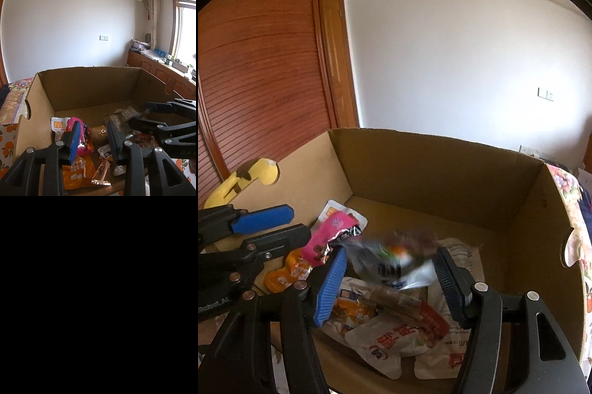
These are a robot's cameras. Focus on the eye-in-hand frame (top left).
### What's the camera depth reading for the spot at 84,25? No need to be exact. Tell me briefly.
Maybe 1404 millimeters.

### What's the 3D distance the spot at 79,95 to the cardboard box at 88,86? No need to be exact. Tell me briefly.
The distance is about 35 millimeters.

### Does the gap between the lens and the spot at 79,95 exceed 200 millimeters? Reply YES or NO.
YES

### Tell me the distance from the camera to the cardboard box at 88,86. No need to be exact. Tell me briefly.
The cardboard box at 88,86 sits about 267 millimeters away.

### Could you tell me how far apart the spot at 172,51 and the spot at 84,25 really are? No need to be exact. Tell me briefly.
They're about 1626 millimeters apart.

### So how far is the spot at 148,164 from the spot at 117,181? No need to be exact. Tell me briefly.
My estimate is 128 millimeters.

### What is the depth value of the spot at 172,51? No need to be exact. Tell me briefly.
Close to 1303 millimeters.

### Find the distance between the spot at 173,72 and the spot at 163,55. No need to be exact. Tell me briefly.
~547 millimeters

